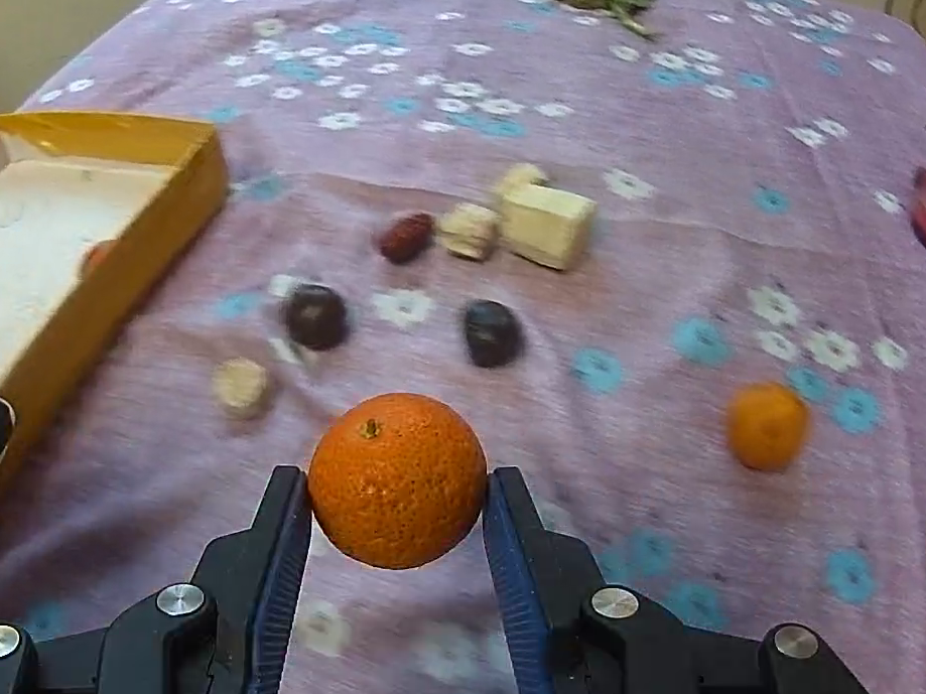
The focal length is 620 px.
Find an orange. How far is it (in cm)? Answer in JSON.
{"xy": [398, 478], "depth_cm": 10.7}
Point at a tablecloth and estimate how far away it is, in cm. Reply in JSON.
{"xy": [760, 567], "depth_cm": 17.1}
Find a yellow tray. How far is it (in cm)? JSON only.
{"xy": [151, 245], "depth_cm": 28.7}
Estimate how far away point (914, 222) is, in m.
0.258
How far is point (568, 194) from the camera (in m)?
0.257
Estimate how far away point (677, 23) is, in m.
0.440
